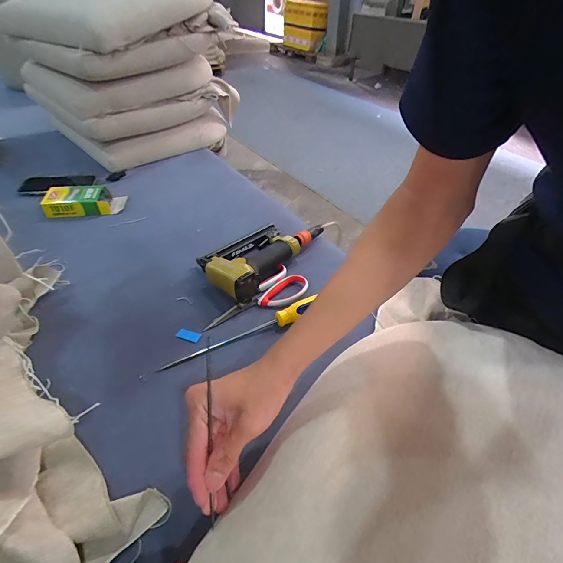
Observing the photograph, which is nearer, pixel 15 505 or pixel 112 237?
pixel 15 505

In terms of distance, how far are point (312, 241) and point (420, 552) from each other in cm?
50.8

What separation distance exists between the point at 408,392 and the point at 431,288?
0.699 feet

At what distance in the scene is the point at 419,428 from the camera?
1.138 ft

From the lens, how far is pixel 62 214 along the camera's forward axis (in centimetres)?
74.5

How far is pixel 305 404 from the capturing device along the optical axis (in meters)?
0.381

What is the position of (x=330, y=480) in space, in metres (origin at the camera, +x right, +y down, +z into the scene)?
(0.044, 0.179, 0.312)

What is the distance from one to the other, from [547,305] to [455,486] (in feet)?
0.885

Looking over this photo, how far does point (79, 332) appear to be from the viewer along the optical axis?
0.508m

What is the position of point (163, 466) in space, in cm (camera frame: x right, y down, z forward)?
(-12.8, 20.1, 37.8)

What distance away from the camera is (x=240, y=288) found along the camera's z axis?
21.00 inches

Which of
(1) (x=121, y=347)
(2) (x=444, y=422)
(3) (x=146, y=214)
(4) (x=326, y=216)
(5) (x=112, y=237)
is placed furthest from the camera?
(4) (x=326, y=216)

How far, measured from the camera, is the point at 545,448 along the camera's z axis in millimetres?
332

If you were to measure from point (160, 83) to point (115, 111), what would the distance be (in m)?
0.138

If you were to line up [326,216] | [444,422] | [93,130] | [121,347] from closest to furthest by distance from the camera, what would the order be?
[444,422]
[121,347]
[93,130]
[326,216]

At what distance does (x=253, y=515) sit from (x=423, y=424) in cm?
18.4

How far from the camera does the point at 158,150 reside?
39.36 inches

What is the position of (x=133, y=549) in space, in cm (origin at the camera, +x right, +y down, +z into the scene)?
(-13.8, 25.0, 32.3)

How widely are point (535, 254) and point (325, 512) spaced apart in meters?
0.382

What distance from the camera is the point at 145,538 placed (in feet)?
1.084

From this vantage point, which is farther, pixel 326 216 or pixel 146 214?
pixel 326 216

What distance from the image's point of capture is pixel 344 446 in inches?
13.15

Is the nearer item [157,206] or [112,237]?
[112,237]
